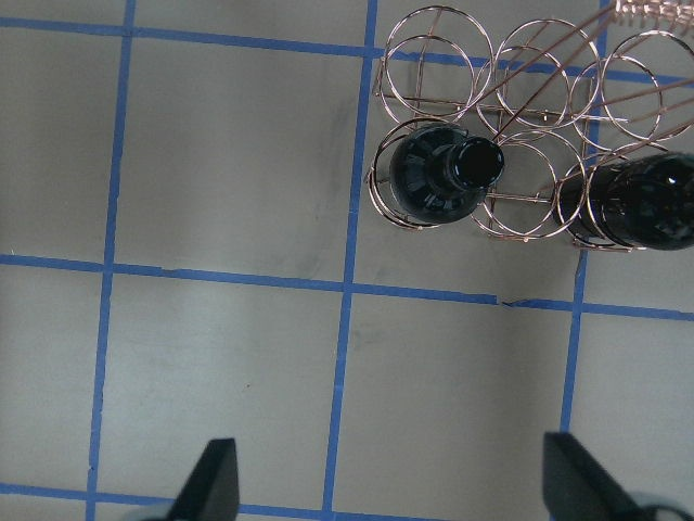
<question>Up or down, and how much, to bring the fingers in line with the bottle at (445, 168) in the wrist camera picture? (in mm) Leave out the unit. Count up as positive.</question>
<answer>+98</answer>
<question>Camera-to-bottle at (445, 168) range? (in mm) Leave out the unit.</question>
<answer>277</answer>
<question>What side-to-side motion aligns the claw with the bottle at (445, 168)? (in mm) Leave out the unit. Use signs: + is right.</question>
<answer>+40</answer>
